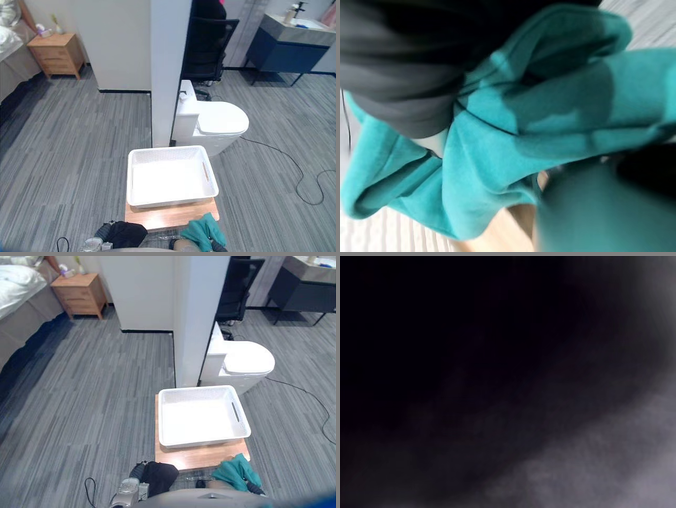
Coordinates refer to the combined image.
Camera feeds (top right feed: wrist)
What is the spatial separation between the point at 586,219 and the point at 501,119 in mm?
57

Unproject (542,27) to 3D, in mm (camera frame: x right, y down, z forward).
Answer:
(16, -43, 65)

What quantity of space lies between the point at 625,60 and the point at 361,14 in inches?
3.58

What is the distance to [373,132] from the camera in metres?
0.08

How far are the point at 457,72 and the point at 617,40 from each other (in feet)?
0.26

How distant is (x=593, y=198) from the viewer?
7.0 centimetres

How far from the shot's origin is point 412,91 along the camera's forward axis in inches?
2.45

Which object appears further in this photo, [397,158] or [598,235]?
[397,158]

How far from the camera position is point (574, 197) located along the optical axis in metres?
0.08

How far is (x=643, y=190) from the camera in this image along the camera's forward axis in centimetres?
6.3

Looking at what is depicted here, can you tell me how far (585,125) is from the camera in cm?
6.8

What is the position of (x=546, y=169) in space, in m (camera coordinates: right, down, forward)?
(0.019, 0.017, 0.072)

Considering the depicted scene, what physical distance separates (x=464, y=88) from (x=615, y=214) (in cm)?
8.2

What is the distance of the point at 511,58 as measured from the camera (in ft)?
0.22
